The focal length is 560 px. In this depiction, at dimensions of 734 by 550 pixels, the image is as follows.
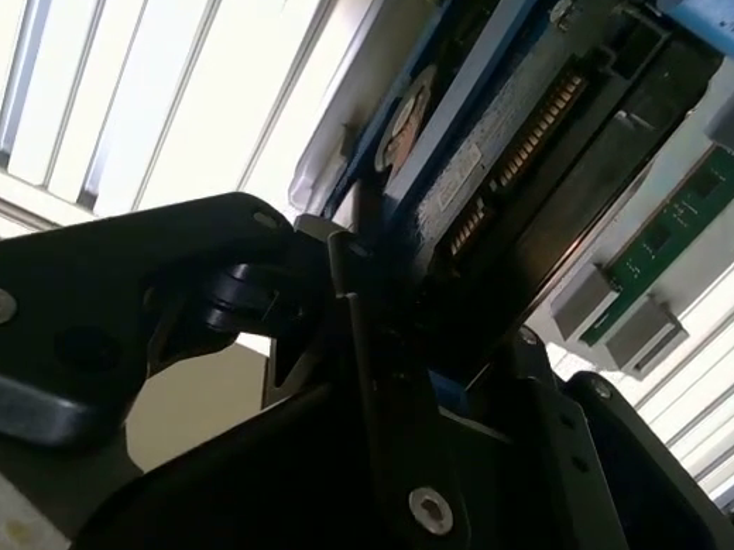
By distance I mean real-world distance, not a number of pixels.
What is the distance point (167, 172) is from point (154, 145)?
0.013 meters

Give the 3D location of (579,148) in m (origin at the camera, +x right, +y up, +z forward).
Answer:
(0.038, 0.023, 0.098)

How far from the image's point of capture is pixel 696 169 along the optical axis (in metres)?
0.239

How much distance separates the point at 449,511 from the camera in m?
0.067

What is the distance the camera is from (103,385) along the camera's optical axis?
0.068 metres

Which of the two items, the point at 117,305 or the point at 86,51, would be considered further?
the point at 86,51

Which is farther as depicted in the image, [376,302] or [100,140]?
[100,140]

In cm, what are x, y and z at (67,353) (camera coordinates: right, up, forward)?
(-3.6, -1.0, 6.9)

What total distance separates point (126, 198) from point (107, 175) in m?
0.013

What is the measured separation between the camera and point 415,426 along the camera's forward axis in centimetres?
7.8

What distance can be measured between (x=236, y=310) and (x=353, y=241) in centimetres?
3.3

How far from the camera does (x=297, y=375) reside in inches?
4.08

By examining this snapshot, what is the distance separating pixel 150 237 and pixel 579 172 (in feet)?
0.241

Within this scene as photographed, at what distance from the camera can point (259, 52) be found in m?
0.232

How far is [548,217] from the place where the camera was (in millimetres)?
103

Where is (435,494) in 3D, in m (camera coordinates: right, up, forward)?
(0.008, -0.027, 0.069)

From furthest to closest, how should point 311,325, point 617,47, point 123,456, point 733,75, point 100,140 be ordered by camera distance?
1. point 100,140
2. point 733,75
3. point 311,325
4. point 617,47
5. point 123,456

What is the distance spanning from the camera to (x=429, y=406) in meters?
0.083

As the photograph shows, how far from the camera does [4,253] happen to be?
0.253 ft

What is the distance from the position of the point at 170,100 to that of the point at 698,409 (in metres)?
0.332

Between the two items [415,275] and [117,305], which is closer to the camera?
[117,305]

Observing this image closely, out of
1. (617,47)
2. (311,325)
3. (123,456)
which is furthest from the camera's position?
(311,325)

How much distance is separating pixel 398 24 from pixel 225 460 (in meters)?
0.193
